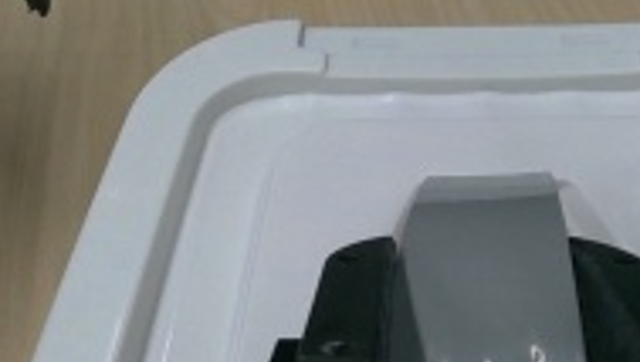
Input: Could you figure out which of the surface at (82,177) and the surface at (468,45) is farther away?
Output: surface at (82,177)
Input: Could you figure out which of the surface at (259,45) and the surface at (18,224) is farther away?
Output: surface at (18,224)
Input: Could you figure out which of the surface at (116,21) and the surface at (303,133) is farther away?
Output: surface at (116,21)
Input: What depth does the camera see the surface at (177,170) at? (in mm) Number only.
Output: 165
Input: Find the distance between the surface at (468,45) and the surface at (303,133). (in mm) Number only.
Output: 49
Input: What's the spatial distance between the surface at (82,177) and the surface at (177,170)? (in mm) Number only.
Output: 209
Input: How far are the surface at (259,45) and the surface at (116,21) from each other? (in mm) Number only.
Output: 274
